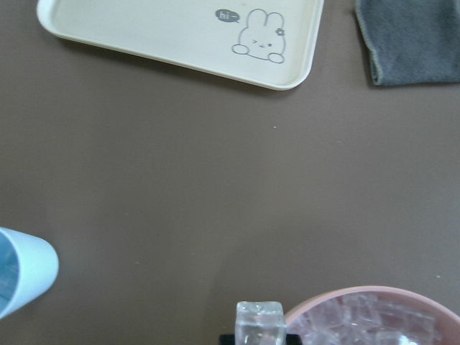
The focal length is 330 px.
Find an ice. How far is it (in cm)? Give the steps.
Pixel: (259, 325)
Edge pixels: (236, 323), (284, 323)
Apparent size = 284 - 236 = 48 px
True size ≈ 2.3 cm
Depth = focal length · true size / apparent size = 330 · 2.3 / 48 = 15.8 cm
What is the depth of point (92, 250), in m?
0.327
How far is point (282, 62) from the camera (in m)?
0.375
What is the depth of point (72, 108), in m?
0.354
